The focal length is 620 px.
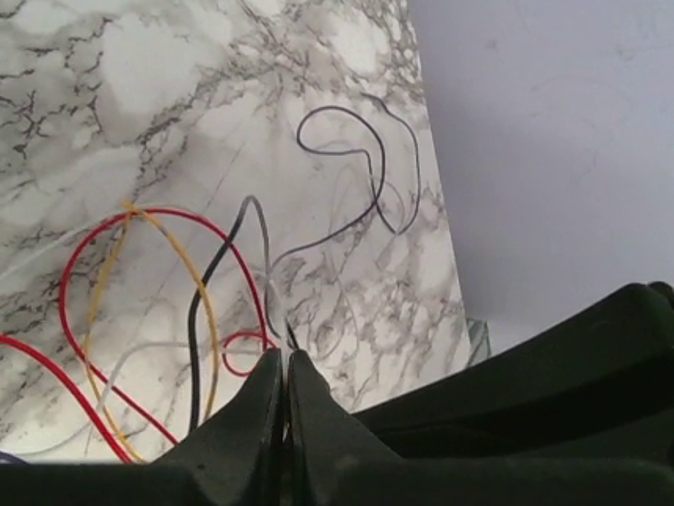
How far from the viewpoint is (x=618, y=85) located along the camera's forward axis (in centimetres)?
63.4

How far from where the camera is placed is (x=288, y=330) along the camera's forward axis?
1.197 ft

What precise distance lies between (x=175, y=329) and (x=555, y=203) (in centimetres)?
52.9

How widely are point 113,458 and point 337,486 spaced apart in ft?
0.771

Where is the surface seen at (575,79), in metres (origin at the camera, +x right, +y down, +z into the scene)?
(0.240, -0.175, 0.647)

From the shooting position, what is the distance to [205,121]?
312mm

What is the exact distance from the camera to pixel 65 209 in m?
0.231

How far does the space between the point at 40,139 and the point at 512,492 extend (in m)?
0.231

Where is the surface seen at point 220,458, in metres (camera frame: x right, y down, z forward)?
(-0.016, 0.027, 0.080)

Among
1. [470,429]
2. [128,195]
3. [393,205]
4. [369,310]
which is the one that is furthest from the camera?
[393,205]

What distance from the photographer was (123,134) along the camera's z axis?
26.1 centimetres

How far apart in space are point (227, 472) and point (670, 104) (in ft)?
2.177

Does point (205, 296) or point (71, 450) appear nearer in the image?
point (71, 450)

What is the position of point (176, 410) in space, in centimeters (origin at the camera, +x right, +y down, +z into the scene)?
(-7.3, 7.2, 27.3)

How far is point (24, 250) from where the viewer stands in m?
0.213

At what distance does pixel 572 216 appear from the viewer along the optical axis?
692mm

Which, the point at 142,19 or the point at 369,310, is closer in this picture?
the point at 142,19

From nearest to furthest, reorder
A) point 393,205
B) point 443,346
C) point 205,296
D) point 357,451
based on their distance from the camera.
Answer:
1. point 357,451
2. point 205,296
3. point 393,205
4. point 443,346

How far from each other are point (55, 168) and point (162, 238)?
0.061 metres

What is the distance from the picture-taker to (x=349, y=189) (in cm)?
45.4

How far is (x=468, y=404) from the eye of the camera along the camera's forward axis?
0.160m

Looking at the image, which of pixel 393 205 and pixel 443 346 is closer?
pixel 393 205

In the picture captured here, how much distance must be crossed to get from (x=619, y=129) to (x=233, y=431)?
649 millimetres
